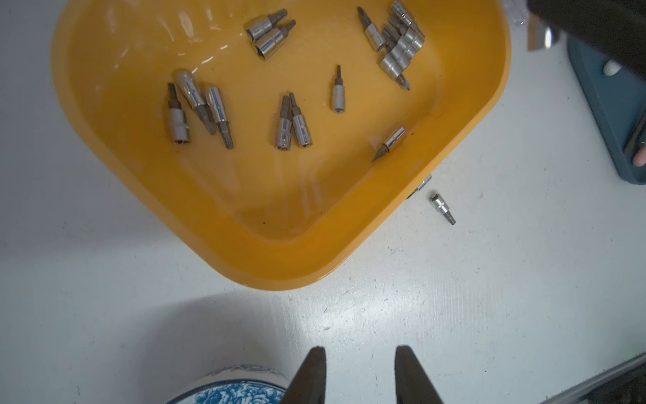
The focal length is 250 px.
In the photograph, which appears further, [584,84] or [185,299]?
[584,84]

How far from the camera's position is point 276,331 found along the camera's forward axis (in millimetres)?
204

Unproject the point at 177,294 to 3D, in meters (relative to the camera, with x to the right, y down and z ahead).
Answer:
(-0.106, 0.064, 0.187)

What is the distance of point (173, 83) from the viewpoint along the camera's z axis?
0.584 feet

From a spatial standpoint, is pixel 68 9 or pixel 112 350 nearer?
pixel 68 9

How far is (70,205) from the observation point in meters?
0.173

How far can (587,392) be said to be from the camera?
300mm

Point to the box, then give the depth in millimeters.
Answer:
[265, 279], 136 millimeters

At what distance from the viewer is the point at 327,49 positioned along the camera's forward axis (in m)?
0.210

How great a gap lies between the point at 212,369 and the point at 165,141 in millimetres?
162

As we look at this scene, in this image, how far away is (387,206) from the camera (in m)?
0.151

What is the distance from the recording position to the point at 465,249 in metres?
0.249

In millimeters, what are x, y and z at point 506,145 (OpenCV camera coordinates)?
(205, -59, 261)

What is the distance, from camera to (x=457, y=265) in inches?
9.70

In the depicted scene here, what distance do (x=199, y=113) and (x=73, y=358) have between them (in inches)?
6.89

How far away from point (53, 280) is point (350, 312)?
0.211m

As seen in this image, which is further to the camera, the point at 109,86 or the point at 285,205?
the point at 285,205

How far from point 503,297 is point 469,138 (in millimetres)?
170
